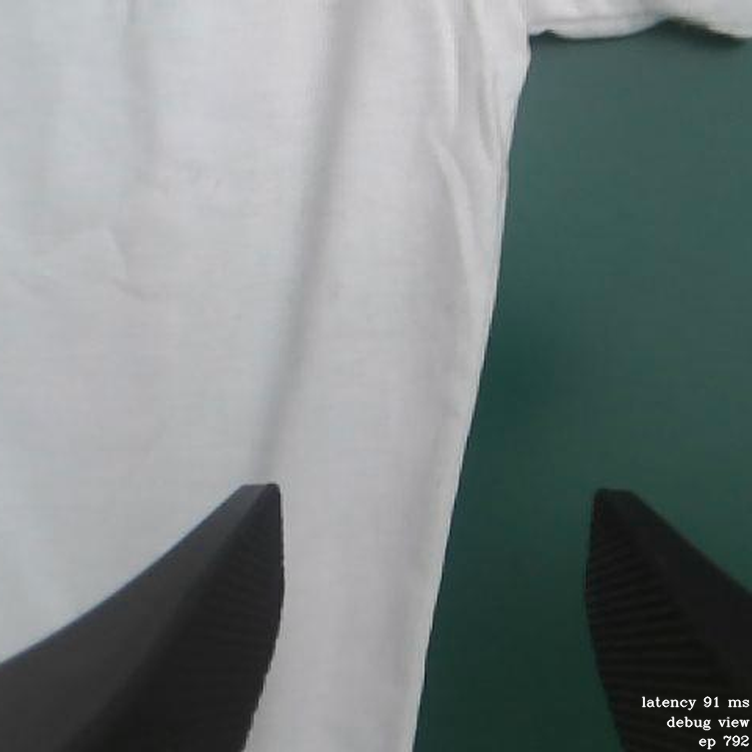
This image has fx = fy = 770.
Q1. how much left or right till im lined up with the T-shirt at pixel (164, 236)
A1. Left: 75 mm

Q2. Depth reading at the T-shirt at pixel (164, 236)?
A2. 216 mm

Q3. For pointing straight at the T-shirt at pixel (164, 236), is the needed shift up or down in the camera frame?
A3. Up

